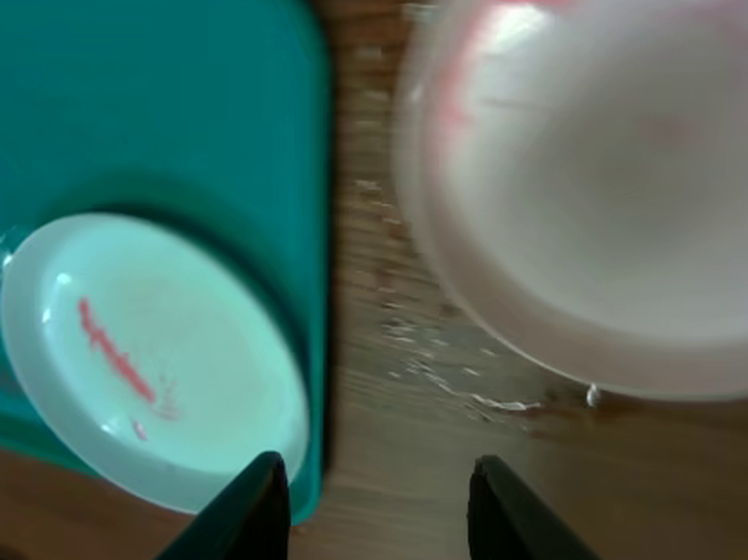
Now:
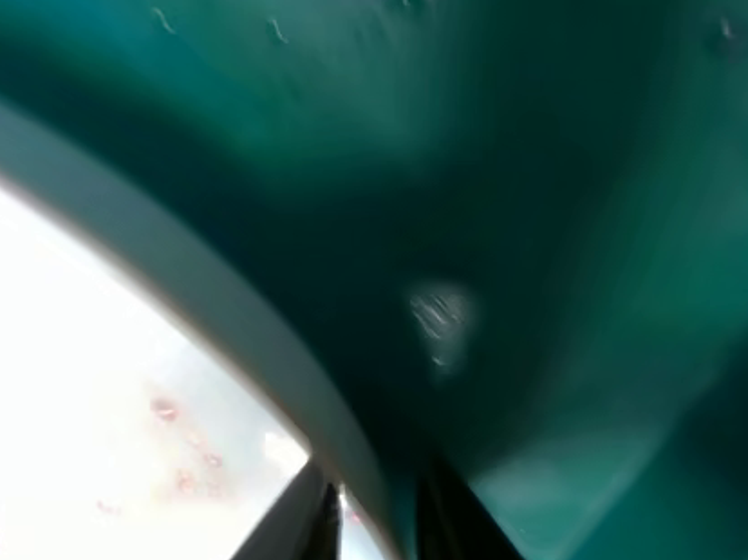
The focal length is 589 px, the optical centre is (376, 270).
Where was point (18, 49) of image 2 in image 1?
[141, 207]
